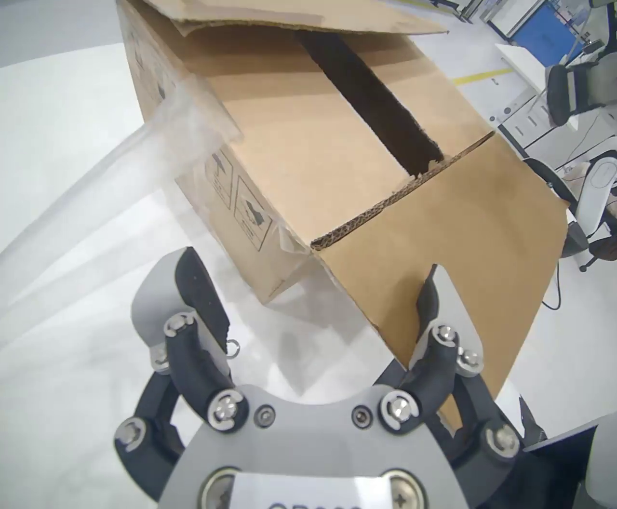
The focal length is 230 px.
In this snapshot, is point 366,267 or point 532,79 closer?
point 366,267

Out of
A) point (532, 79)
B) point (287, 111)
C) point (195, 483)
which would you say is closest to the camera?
point (195, 483)

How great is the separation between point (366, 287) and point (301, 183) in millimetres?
69

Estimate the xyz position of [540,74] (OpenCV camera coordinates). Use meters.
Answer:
(1.394, -1.111, 1.240)

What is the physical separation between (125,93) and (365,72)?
30.9cm

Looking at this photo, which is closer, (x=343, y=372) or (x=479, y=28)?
(x=343, y=372)

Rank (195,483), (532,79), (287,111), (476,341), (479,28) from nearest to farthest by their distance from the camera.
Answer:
(195,483)
(476,341)
(287,111)
(532,79)
(479,28)

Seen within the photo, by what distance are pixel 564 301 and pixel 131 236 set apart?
2.465 m

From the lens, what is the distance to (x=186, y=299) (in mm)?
91

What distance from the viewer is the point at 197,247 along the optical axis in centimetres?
25.4

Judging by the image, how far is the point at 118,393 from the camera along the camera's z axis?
0.187 m

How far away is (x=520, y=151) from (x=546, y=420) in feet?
8.198

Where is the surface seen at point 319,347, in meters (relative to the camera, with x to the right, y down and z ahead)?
(0.006, 0.107, 0.265)

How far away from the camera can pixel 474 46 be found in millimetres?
3287

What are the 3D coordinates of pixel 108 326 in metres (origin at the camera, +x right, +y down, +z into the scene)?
(-0.189, 0.066, 0.201)

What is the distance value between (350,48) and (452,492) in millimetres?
311

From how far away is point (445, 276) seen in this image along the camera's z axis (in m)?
0.113

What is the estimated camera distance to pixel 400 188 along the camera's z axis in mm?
162

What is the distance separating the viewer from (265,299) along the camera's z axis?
232mm

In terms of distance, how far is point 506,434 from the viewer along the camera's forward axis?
0.062 m

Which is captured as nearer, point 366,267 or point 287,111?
point 366,267

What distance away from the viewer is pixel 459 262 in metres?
0.153

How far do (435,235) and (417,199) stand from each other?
28 millimetres
